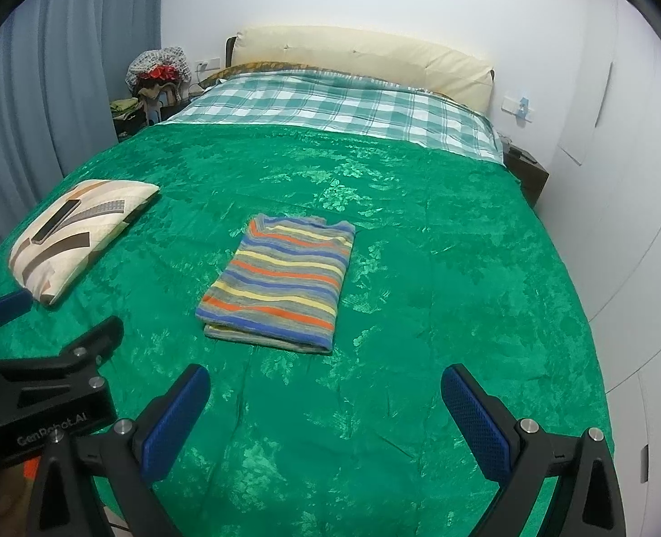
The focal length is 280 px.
The spot at (463, 170) vs the spot at (201, 251), which is nearer the lens?
A: the spot at (463, 170)
B: the spot at (201, 251)
Answer: B
the depth at the spot at (278, 275)?
A: 3.7 inches
B: 7.8 inches
C: 34.9 inches
D: 16.5 inches
Answer: D
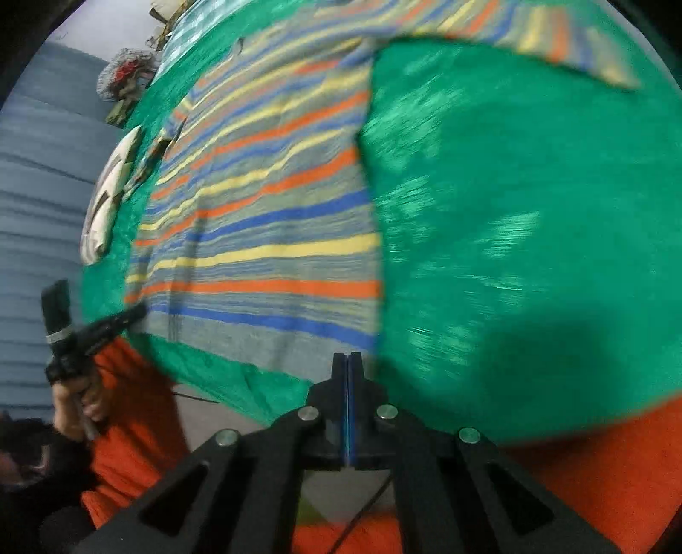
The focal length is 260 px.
The spot at (266, 223) vs the spot at (141, 237), which is nearer the lens?
A: the spot at (266, 223)
B: the spot at (141, 237)
Answer: A
the depth at the spot at (336, 394)?
A: 13.0 inches
B: 3.5 inches
C: 6.8 inches
D: 1.8 inches
Answer: B
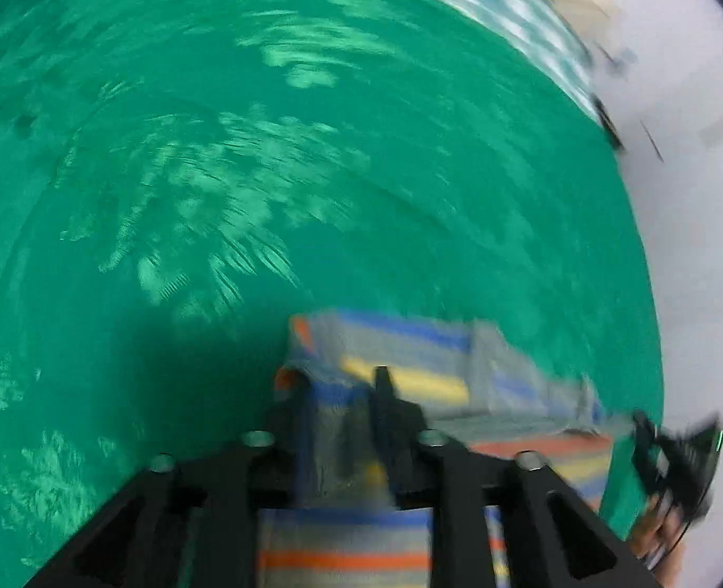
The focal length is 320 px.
The spot at (239, 272) vs the spot at (139, 445), which is nearer the lens?
A: the spot at (139, 445)
B: the spot at (239, 272)
Answer: A
the depth at the spot at (292, 409)?
A: 1.7 inches
B: 3.6 inches
C: 7.9 inches
Answer: B
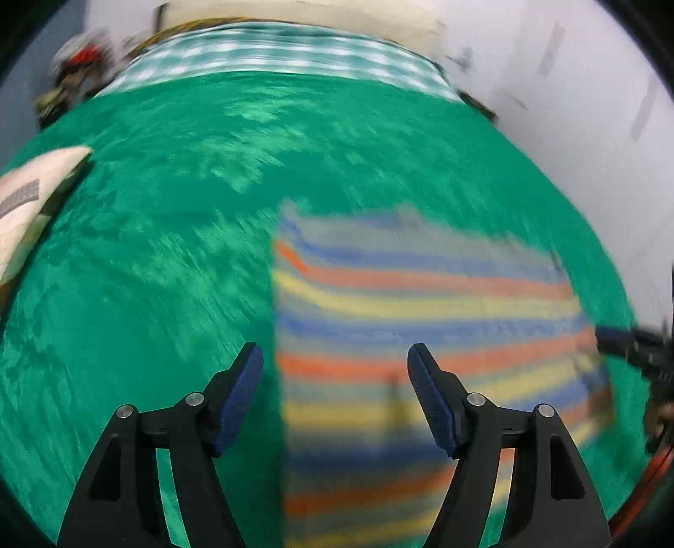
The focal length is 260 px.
The spot at (287, 494) vs the spot at (480, 280), which is nearer the lens?
A: the spot at (480, 280)
B: the spot at (287, 494)
Answer: B
the depth at the spot at (211, 357)?
A: 13.0 inches
B: 5.9 inches
C: 1.2 inches
D: 2.7 inches
Answer: B
